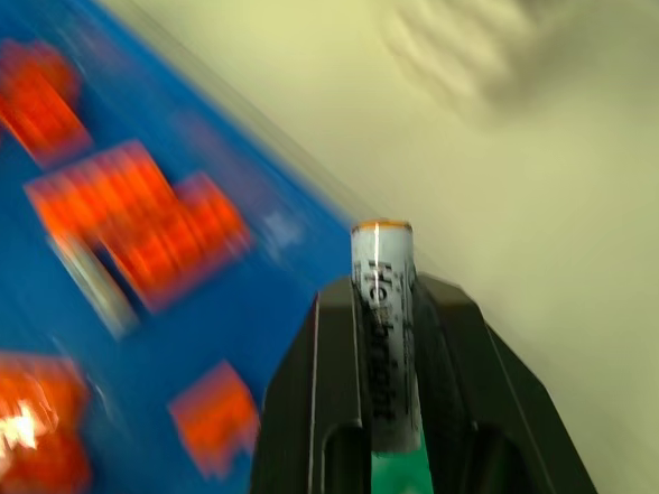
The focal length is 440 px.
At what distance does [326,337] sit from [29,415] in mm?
168

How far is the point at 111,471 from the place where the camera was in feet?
0.577

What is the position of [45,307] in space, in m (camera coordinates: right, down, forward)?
(-0.131, 0.028, 0.198)

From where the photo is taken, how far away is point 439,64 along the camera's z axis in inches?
11.66

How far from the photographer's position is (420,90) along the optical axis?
12.46 inches

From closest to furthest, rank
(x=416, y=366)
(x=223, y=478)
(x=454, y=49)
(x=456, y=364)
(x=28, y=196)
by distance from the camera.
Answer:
(x=456, y=364), (x=416, y=366), (x=223, y=478), (x=28, y=196), (x=454, y=49)

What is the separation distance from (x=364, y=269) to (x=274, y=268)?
5.58 inches

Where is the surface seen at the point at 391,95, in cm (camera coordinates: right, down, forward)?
(4.4, -10.6, 31.2)

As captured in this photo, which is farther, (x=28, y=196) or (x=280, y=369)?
(x=28, y=196)

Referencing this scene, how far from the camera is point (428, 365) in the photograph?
0.247 ft

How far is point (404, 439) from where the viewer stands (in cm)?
8.6

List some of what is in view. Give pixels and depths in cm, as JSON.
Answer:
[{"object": "silver-grey cylindrical battery", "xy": [383, 333], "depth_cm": 8.7}]

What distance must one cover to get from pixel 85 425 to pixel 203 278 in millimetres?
81

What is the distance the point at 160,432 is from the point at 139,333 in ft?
0.150

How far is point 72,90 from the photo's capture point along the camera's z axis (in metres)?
0.249

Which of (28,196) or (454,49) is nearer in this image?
(28,196)

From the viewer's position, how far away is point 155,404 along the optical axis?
190 millimetres

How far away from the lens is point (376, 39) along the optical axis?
1.096 feet
